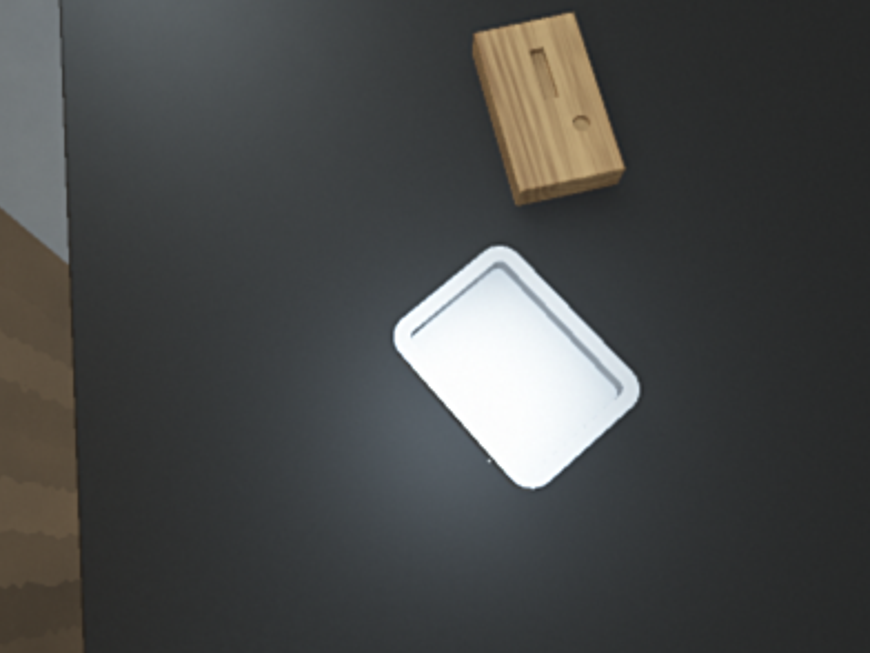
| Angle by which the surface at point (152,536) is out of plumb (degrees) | 90 |
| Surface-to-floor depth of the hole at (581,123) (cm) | 0.3 |
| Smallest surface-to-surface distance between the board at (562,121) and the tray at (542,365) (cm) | 2.8 |
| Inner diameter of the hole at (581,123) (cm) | 0.8 |
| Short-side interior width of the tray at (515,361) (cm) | 5.4 |
